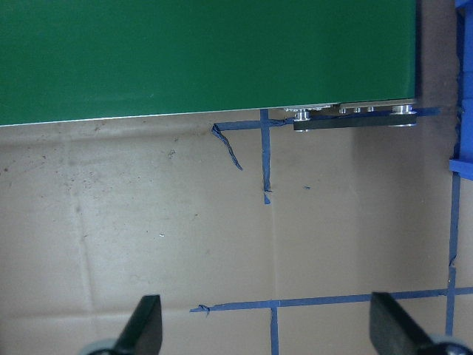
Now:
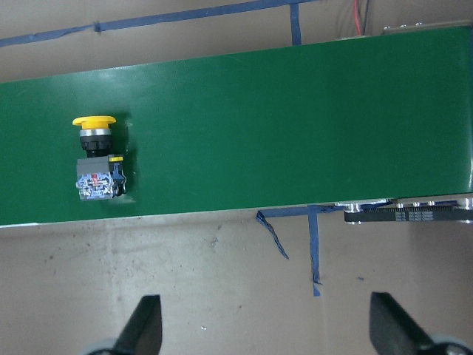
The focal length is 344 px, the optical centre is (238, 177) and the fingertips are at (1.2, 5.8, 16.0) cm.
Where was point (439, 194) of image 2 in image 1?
[378, 100]
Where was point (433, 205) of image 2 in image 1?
[372, 111]
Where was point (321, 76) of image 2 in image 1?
out of view
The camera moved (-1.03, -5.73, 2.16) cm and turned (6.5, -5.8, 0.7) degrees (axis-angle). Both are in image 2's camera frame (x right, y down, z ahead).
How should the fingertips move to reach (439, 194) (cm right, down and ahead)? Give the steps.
Same point in image 1: (378, 100)
Lens distortion: small
With the camera's turn undone = (378, 100) rotated by (-6.5, 5.8, -0.7) degrees = (416, 136)
Disparity in y = 136 - 194 = -58 px
Pixels from centre = 136 - 177 = -41 px
Depth = (focal length × move down - pixels from centre × move ahead) / disparity = (344 × (-5.73) - (-41) × 2.16) / (-58) = (-1971.12 - (-88.56)) / (-58) = -1882.56 / (-58) = 32.5 cm
Right of the camera = (x - centre x) × depth / focal length = (439 - 238) × 32.5 / 344 = 19.0 cm
Down from the camera = (y - centre y) × depth / focal length = (194 - 177) × 32.5 / 344 = 1.6 cm
From the fingertips = (right, down, depth) - fingertips = (19.0, 1.6, 32.5) - (1.2, 5.8, 16.0) = (17.8, -4.2, 16.5) cm
If I closed now, would that point be between the fingertips? no
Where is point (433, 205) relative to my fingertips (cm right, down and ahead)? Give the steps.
Same point in image 1: (372, 111)
Lens distortion: small
With the camera's turn undone = (372, 111) rotated by (-6.5, 5.8, -0.7) degrees = (411, 147)
Disparity in y = 147 - 205 = -58 px
Pixels from centre = 147 - 177 = -30 px
Depth = (focal length × move down - pixels from centre × move ahead) / disparity = (344 × (-5.73) - (-30) × 2.16) / (-58) = (-1971.12 - (-64.8)) / (-58) = -1906.32 / (-58) = 32.9 cm
Right of the camera = (x - centre x) × depth / focal length = (433 - 238) × 32.9 / 344 = 18.6 cm
Down from the camera = (y - centre y) × depth / focal length = (205 - 177) × 32.9 / 344 = 2.7 cm
From the fingertips = (right, down, depth) - fingertips = (18.6, 2.7, 32.9) - (1.2, 5.8, 16.0) = (17.4, -3.1, 16.9) cm
If I closed now, would that point be between the fingertips? no
